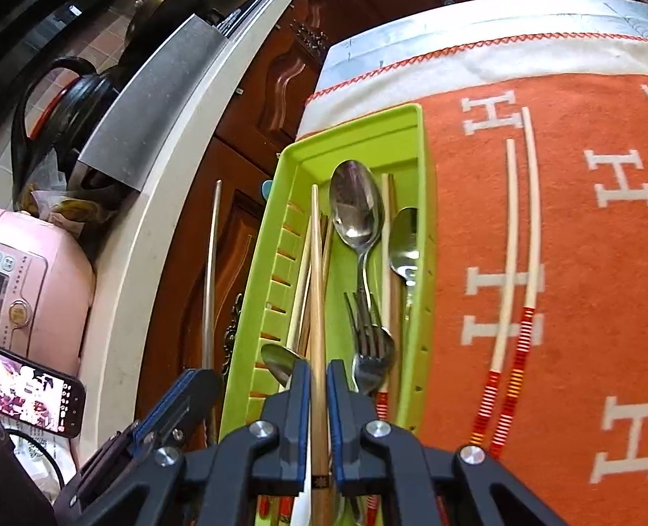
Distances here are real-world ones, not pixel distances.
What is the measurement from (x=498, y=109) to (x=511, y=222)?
0.10m

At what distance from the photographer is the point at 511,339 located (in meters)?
0.14

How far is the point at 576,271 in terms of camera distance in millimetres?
124

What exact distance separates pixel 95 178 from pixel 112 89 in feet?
0.69

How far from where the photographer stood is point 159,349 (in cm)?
27.0

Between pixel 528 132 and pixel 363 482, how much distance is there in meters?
0.22

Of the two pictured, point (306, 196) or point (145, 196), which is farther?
point (145, 196)

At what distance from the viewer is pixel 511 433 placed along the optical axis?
0.12m

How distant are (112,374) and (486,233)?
1.006 ft

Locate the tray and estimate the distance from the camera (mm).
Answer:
(351, 136), 212 mm

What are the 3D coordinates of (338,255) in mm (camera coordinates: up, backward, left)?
(5, -220, -10)

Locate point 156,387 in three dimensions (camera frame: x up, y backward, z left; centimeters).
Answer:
(-12.3, -25.9, 17.0)

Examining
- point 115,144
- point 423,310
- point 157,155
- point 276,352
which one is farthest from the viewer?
point 157,155

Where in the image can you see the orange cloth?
(617, 294)

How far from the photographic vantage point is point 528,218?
151 millimetres

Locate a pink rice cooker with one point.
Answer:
[13, 284]

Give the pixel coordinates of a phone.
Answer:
[23, 390]

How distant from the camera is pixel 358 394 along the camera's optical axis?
97 mm

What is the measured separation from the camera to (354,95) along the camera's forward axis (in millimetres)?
290

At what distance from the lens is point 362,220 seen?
0.643 ft

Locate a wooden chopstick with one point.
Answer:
[315,264]

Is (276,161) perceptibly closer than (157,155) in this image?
No
